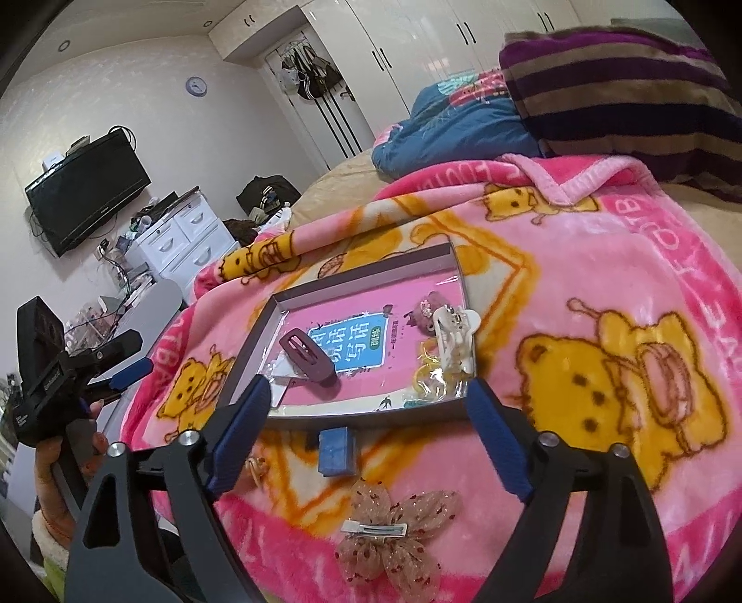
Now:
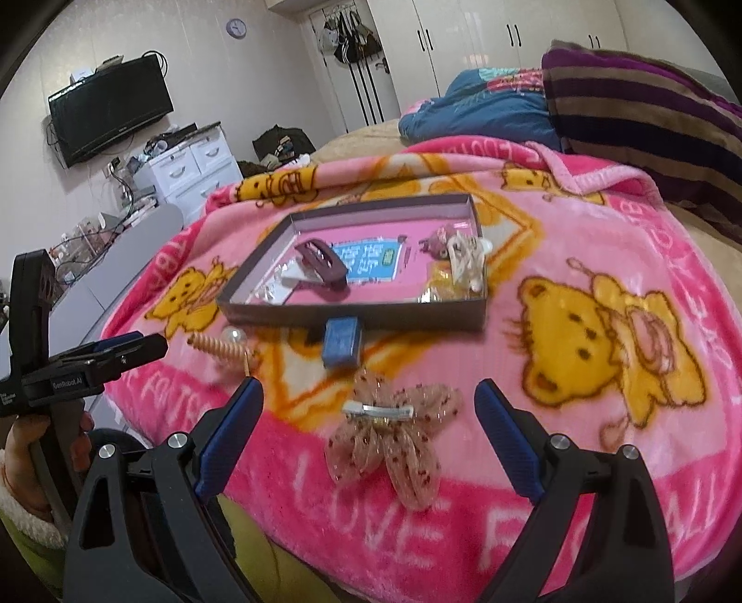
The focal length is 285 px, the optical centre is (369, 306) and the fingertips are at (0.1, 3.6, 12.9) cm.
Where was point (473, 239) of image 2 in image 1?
[458, 313]
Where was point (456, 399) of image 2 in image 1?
[452, 505]
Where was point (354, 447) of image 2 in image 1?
[356, 561]
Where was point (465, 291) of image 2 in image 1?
[457, 376]
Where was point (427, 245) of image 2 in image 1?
[414, 317]
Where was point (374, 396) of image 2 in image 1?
[369, 514]
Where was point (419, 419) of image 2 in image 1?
[414, 532]
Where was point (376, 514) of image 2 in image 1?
out of view
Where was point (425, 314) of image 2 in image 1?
[416, 414]
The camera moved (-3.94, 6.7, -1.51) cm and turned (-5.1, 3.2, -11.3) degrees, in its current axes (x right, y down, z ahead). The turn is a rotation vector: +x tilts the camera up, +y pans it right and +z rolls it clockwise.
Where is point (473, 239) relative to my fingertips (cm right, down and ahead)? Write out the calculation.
In image 1: (458, 313)
Lens distortion: too large to triangulate
Depth by eye ≈ 26.4 cm
Right of the camera ≈ 10.3 cm
Down from the camera ≈ -6.7 cm
Offset = (right, down, depth) − fingertips = (10.3, -6.7, 26.4) − (0.1, 3.6, 12.9) = (10.2, -10.3, 13.5) cm
Is that point where the fingertips would close? no
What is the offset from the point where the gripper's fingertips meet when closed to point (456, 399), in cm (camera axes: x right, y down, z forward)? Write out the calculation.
In image 1: (452, 505)
Lens distortion: too large to triangulate
Depth by eye ≈ 18.9 cm
Right of the camera ≈ 6.2 cm
Down from the camera ≈ 6.6 cm
Offset = (right, down, depth) − fingertips = (6.2, 6.6, 18.9) − (0.1, 3.6, 12.9) = (6.1, 3.0, 6.0) cm
Is that point where the fingertips would close? no
